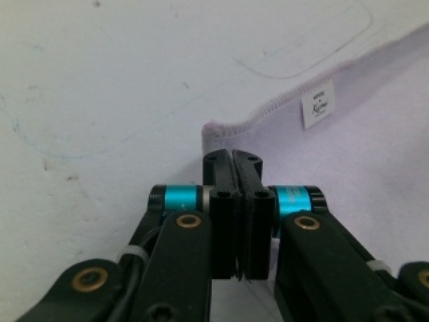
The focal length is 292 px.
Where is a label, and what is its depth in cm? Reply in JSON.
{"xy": [318, 103], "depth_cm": 17.6}
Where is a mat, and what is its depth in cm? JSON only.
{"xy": [118, 81], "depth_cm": 17.1}
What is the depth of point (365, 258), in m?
0.065
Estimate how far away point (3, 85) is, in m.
0.161
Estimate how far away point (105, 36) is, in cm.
19.0
